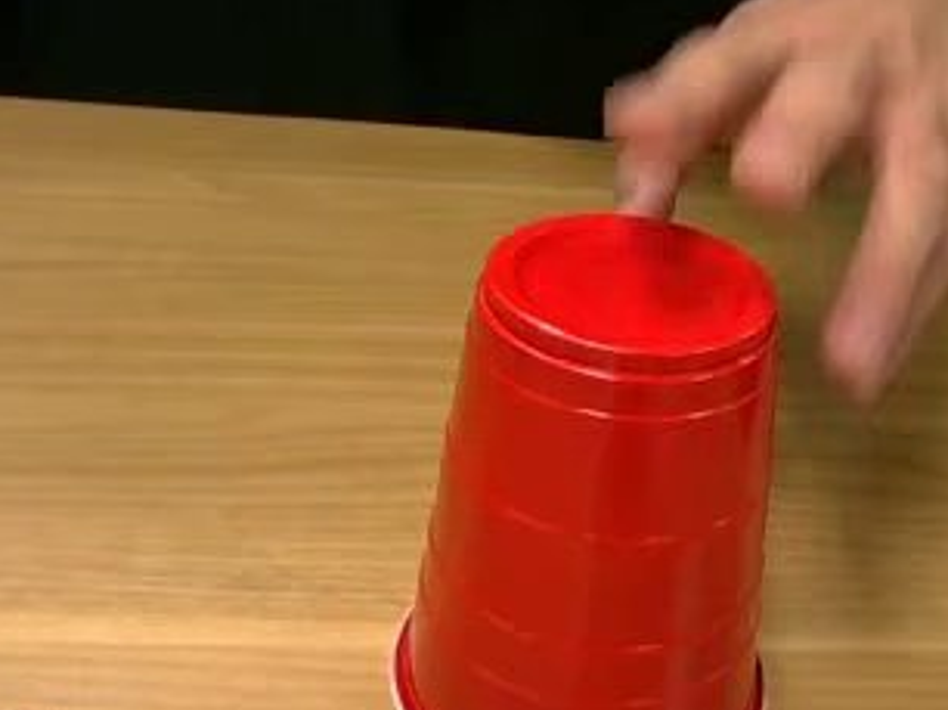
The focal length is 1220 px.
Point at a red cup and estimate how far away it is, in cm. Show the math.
Pixel: (574, 665)
Opposite edges: (434, 513), (762, 525)
Apparent size = sqrt((762 - 434)^2 + (525 - 513)^2) = 328 px
Real size: about 7.1 cm
Distance = focal length * real size / apparent size = 1220 * 7.1 / 328 = 26.4 cm
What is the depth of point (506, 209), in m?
0.534
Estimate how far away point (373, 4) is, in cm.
64.1
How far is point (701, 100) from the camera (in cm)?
27.6
